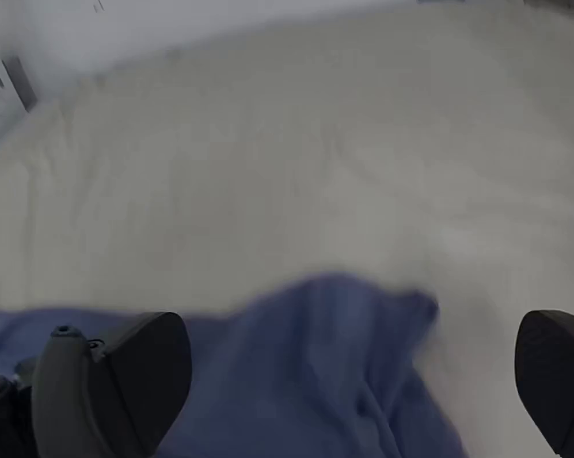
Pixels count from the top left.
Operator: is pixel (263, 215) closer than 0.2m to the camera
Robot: no
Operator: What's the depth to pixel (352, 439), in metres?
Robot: About 0.205m.
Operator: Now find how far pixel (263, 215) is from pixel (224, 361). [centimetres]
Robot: It comes to 16.9cm.
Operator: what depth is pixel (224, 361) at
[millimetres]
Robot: 275mm or so.
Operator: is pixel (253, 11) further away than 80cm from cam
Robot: yes
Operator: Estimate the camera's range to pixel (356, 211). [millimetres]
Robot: The camera is 343mm from pixel (356, 211).
